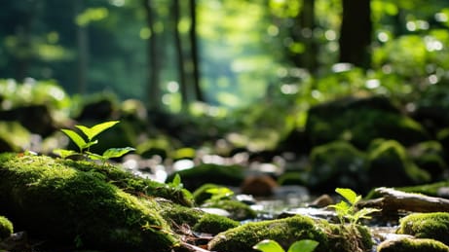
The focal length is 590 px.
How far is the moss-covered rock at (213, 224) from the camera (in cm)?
462.9
